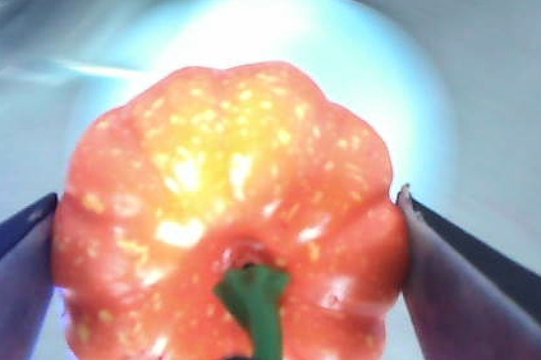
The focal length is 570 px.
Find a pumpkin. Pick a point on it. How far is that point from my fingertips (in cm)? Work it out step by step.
Where the fingertips would meet: pixel (228, 208), depth ≈ 13.4 cm
Pumpkin: pixel (232, 220), depth ≈ 11.1 cm
Ahead = object depth - fingertip depth = 11.1 - 13.4 = -2.3 cm
Right of the fingertips ≈ 0.1 cm
Down from the fingertips ≈ -0.2 cm
Distance = sqrt(ahead^2 + right^2 + down^2) = sqrt((-2.3)^2 + 0.1^2 + (-0.2)^2) = 2.3 cm
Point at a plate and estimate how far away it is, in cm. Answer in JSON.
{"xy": [386, 68], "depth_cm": 35.2}
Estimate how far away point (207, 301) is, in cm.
11.3
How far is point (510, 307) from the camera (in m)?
0.094
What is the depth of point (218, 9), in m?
0.339
